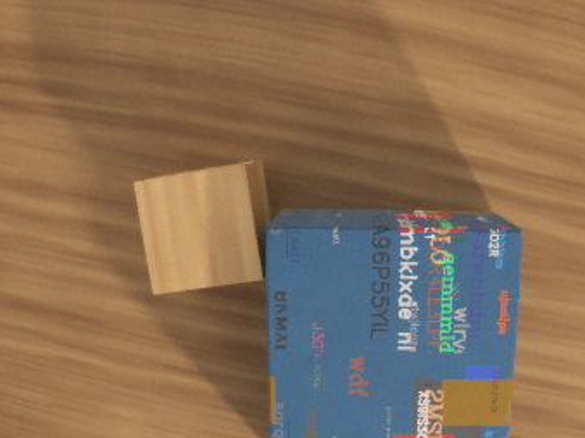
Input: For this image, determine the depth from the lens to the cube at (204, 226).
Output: around 0.202 metres
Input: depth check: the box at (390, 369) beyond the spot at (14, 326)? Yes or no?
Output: no
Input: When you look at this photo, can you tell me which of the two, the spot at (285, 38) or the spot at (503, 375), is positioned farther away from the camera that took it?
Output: the spot at (285, 38)
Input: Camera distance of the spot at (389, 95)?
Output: around 0.225 metres
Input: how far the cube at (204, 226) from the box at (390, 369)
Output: around 0.066 metres
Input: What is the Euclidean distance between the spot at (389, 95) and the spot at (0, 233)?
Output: around 0.144 metres
